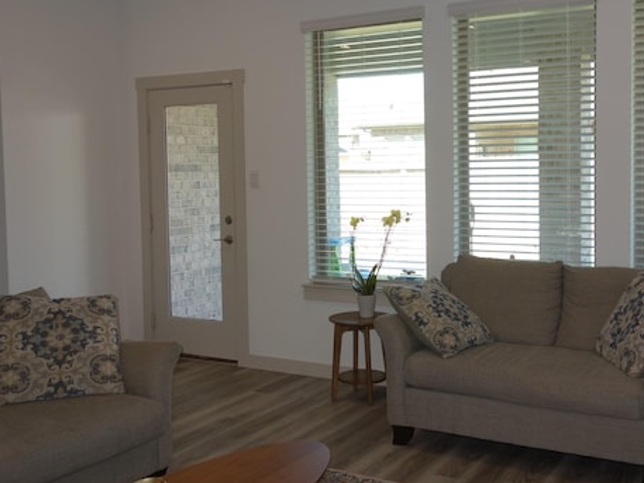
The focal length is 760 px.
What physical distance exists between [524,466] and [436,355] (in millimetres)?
670

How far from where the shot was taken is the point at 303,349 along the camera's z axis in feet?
17.9

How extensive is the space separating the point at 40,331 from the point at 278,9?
2.94 metres

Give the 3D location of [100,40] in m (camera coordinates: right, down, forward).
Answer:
(-1.74, -1.59, 6.05)

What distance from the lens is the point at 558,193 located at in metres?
4.41

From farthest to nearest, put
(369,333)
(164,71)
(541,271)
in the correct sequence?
(164,71) → (369,333) → (541,271)

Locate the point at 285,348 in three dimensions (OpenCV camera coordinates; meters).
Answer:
(-0.26, 0.77, 5.54)

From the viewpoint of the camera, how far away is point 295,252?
543cm

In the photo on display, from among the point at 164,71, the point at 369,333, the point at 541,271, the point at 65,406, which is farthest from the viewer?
the point at 164,71

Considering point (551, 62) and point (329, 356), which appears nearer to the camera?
point (551, 62)

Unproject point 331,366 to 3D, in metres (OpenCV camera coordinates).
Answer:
(0.07, 0.86, 5.27)

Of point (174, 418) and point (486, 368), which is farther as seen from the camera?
point (174, 418)

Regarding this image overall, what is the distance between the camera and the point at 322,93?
5.29 metres

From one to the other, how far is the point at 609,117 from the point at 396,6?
61.7 inches

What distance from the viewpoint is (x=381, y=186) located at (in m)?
5.09

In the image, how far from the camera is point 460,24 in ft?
15.3

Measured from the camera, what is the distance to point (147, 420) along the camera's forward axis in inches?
131

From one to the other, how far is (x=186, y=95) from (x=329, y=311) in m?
2.04

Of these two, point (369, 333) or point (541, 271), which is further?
point (369, 333)

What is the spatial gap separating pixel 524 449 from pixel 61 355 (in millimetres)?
2273

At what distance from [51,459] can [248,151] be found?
3.09 m

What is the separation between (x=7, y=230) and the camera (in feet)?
17.7

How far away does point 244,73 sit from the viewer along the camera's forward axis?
555 centimetres
